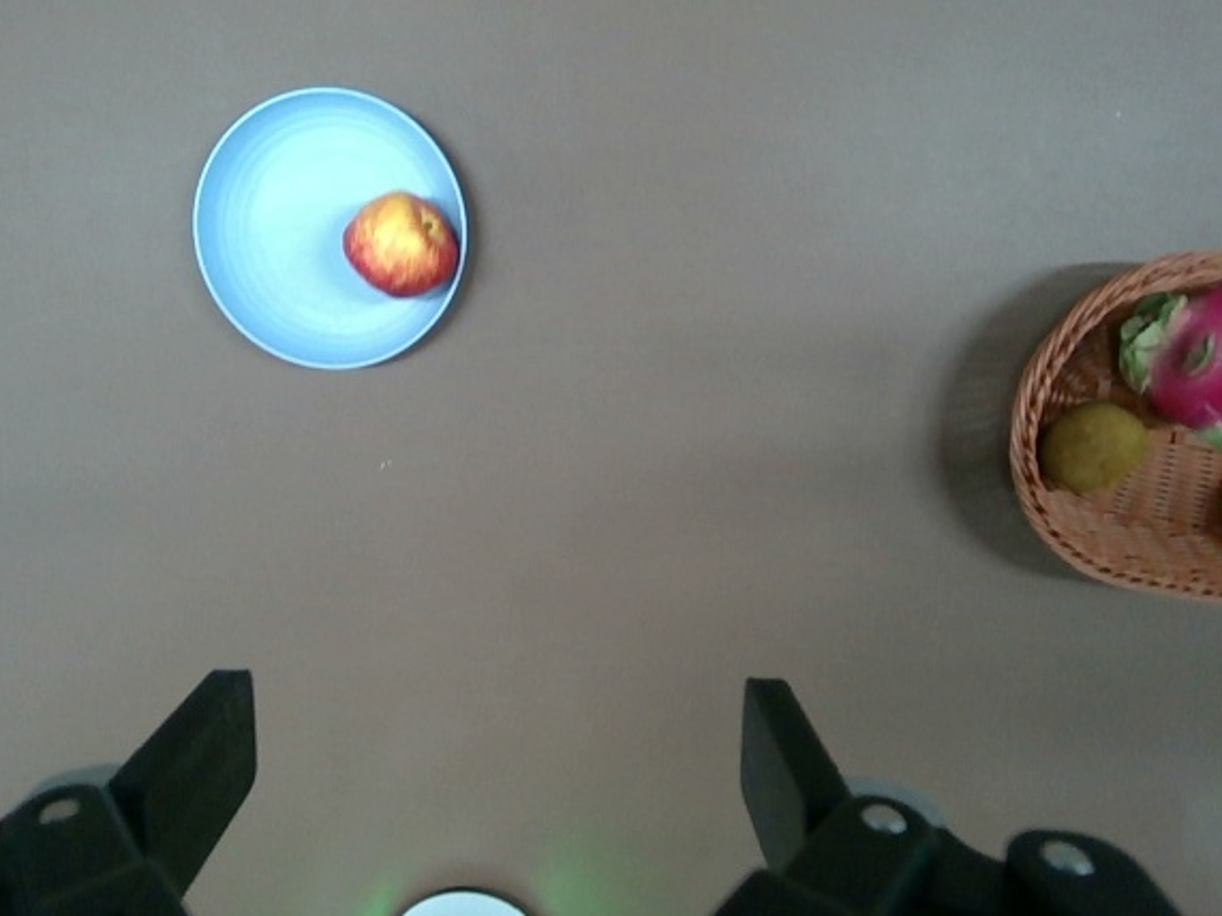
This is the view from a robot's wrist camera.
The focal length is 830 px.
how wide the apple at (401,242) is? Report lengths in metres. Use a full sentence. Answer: From the image, the width of the apple at (401,242) is estimated at 0.071 m.
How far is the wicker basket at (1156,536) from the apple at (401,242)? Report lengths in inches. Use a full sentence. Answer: The direct distance between the wicker basket at (1156,536) and the apple at (401,242) works out to 23.7 in.
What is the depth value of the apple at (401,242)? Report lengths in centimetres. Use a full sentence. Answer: The apple at (401,242) has a depth from the camera of 54.7 cm.
